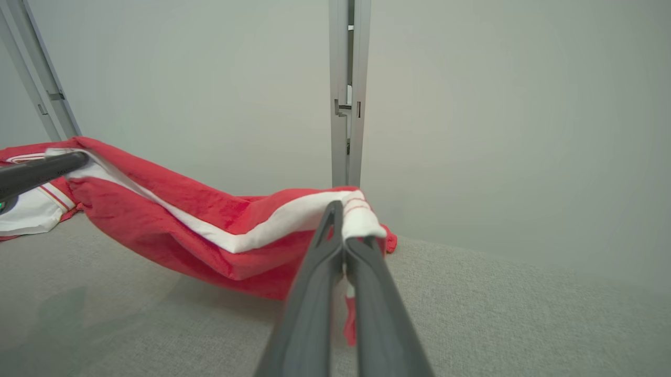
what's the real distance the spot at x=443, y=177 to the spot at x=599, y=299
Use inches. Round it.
That's roughly 14 in.
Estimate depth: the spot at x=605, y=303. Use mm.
276 mm from the camera.
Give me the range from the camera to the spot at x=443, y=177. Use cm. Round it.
Its depth is about 59 cm.
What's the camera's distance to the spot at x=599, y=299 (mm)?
Somewhere near 281 mm.
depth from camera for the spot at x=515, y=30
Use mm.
Somewhere near 432 mm.
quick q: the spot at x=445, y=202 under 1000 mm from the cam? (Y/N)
Y
